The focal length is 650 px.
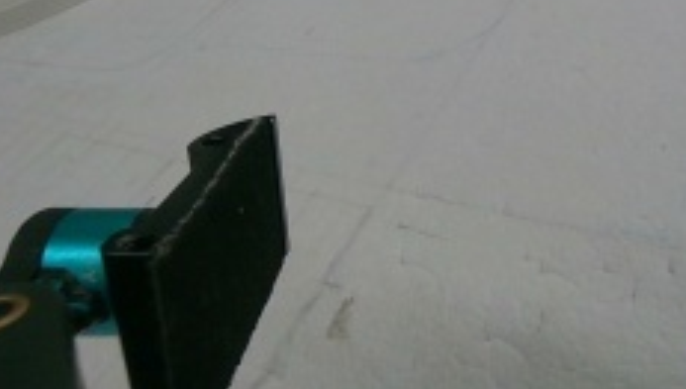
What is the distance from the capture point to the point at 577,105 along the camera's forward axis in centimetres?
17.1

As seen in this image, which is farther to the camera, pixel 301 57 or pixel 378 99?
pixel 301 57

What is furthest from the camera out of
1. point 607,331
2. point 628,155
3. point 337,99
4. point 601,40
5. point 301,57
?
point 301,57

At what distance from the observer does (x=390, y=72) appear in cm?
21.2

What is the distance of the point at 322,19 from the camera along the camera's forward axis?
251 millimetres

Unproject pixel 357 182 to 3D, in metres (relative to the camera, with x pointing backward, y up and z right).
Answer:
(-0.181, 0.003, 0.005)

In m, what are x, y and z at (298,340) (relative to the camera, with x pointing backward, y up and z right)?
(-0.152, -0.032, -0.009)

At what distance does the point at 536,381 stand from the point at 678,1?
0.13 metres

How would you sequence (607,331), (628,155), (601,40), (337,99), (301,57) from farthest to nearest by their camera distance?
(301,57), (337,99), (601,40), (628,155), (607,331)

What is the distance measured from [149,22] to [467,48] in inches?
6.24

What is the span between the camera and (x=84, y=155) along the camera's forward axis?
9.34 inches

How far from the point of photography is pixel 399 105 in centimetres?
19.8

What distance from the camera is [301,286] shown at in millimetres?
163

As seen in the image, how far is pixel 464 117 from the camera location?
18.4 cm

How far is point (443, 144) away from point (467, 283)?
1.89 inches

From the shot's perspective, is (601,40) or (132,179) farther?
(132,179)

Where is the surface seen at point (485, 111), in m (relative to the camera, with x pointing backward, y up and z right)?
(-0.183, 0.024, 0.041)

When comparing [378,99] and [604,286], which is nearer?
[604,286]

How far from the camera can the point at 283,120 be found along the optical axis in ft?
0.70

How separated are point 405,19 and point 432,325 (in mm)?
128

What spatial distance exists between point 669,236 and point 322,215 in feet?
0.29

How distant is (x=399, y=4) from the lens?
0.788 feet

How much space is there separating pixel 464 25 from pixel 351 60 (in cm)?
4.1
